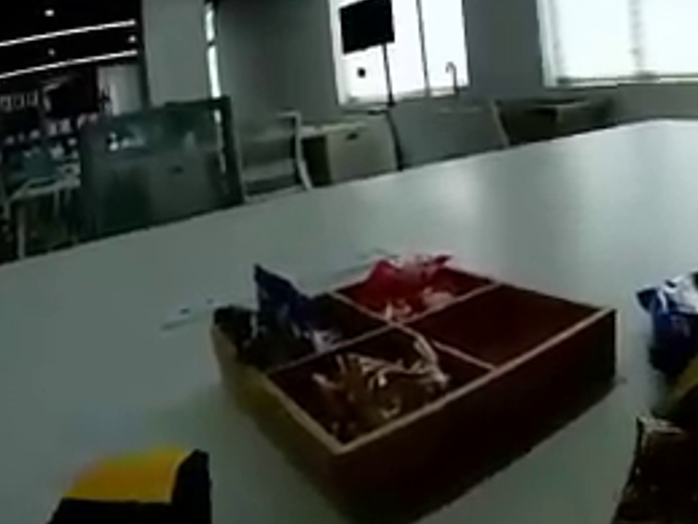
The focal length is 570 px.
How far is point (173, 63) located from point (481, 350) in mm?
5652

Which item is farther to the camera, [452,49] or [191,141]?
[452,49]

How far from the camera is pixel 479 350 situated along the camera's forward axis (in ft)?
1.323

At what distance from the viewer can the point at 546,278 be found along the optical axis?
1.740 feet

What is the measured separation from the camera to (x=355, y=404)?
0.291 meters

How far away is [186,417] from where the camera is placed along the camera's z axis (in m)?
0.381

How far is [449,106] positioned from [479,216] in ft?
3.757

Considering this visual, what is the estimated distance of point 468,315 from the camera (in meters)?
0.398

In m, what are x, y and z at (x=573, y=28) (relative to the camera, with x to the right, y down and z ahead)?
(1.151, -1.234, 2.615)

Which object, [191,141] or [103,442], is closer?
[103,442]

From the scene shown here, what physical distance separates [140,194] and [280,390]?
122.3 cm

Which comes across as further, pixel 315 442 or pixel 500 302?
pixel 500 302

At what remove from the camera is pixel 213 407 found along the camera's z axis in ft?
1.289

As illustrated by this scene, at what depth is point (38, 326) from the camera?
0.609 m

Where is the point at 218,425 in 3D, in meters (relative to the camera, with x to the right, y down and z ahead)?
(-0.092, 0.111, 0.369)

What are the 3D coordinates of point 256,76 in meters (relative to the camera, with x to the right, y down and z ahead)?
(-1.092, -2.010, 6.004)

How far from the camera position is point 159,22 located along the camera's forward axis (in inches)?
203.41

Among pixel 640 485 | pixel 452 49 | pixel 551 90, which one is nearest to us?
pixel 640 485

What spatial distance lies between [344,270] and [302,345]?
12.66 inches

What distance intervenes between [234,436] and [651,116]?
2607 mm

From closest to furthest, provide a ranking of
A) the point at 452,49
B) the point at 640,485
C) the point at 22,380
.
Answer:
the point at 640,485 → the point at 22,380 → the point at 452,49

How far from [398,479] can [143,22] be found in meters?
5.851

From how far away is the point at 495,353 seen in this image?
0.392 meters
